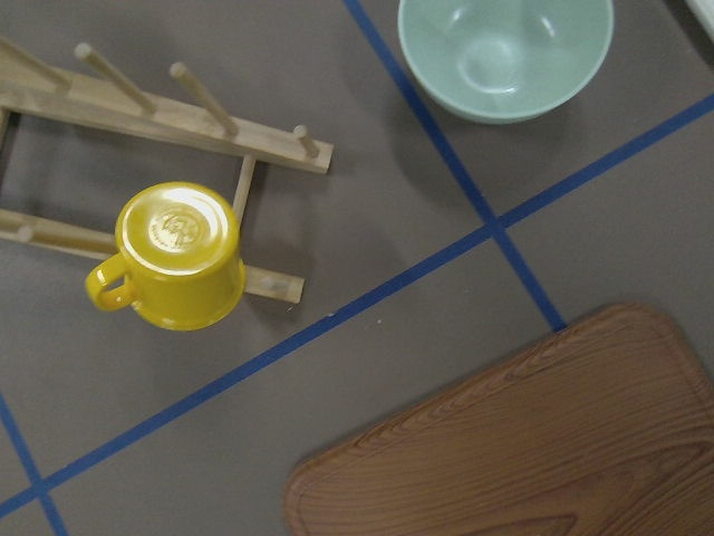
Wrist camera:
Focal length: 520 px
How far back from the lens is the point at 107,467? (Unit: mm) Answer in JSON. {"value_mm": 391}
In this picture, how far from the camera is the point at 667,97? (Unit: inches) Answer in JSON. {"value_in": 14.5}
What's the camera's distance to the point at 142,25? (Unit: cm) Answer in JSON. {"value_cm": 41.7}
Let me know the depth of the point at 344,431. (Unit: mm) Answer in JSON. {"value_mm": 374}
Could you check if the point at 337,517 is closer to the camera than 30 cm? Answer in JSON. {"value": false}
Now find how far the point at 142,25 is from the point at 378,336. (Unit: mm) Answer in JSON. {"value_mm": 313}
